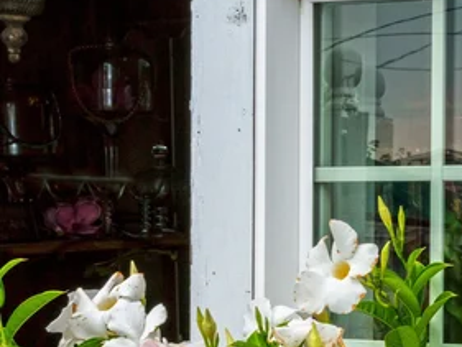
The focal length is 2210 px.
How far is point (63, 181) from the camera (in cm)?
365.4
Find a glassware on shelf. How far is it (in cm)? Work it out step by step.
Pixel: (110, 91)
Edges: (107, 40), (117, 175)
Apparent size = sqrt((117 - 107)^2 + (175 - 40)^2) = 135 px
Physical size: about 21.9 cm
Distance = focal length * physical size / apparent size = 2210 * 21.9 / 135 = 358.5 cm
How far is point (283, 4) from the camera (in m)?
1.90
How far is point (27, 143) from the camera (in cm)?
352.5
